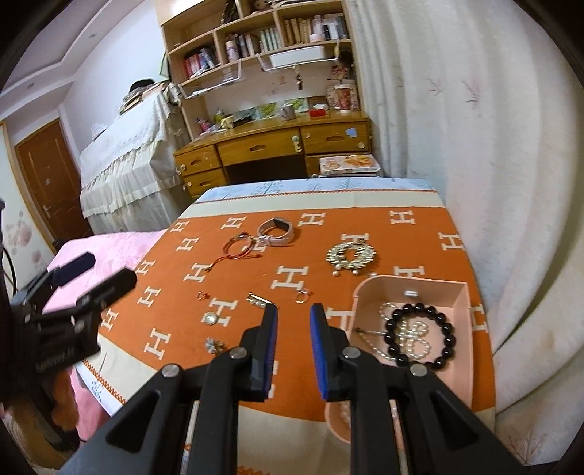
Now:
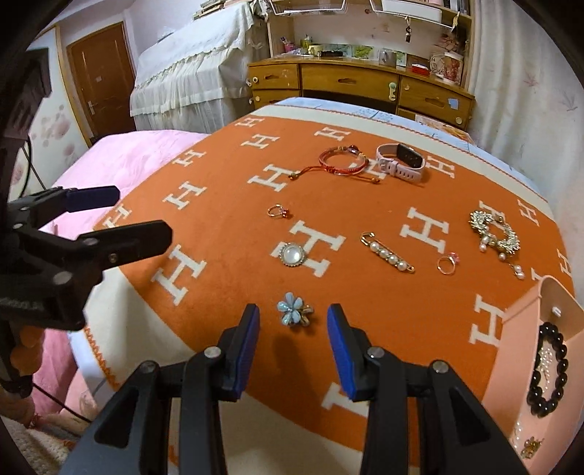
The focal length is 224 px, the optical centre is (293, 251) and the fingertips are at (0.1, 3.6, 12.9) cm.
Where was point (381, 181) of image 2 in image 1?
[261, 254]
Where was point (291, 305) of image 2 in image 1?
[211, 343]
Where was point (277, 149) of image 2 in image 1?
[198, 248]
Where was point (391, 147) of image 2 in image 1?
[269, 223]
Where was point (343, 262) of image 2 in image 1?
[237, 314]
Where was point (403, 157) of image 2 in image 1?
[279, 226]
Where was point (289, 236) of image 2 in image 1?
[209, 308]
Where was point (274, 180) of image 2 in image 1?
[198, 274]
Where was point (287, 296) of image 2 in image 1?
[209, 340]
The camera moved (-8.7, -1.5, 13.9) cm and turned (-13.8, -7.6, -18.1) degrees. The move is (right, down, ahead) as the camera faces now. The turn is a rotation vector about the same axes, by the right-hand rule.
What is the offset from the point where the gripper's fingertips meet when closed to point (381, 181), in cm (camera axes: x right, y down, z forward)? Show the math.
Same point in image 1: (261, 254)
Lens distortion: too large to triangulate
Depth by eye ≈ 23.1 cm
Right of the camera ≈ 10.0 cm
Down from the camera ≈ -8.0 cm
Offset = (right, down, depth) - fingertips = (10.0, -8.0, 23.1) - (0.1, 3.6, 12.9) = (9.9, -11.6, 10.2) cm
If I closed now, would that point be between the fingertips? no
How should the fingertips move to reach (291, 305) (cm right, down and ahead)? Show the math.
Same point in image 1: (211, 343)
Lens distortion: too large to triangulate
Depth by eye ≈ 13.9 cm
Right of the camera = (x - centre x) * depth / focal length = (291 - 293) * 13.9 / 224 = -0.1 cm
Down from the camera = (y - centre y) * depth / focal length = (305 - 251) * 13.9 / 224 = 3.4 cm
Offset = (right, down, depth) - fingertips = (-0.1, 3.4, 13.9) - (0.1, 3.6, 12.9) = (-0.2, -0.2, 1.0) cm
If I closed now, would that point be between the fingertips? maybe
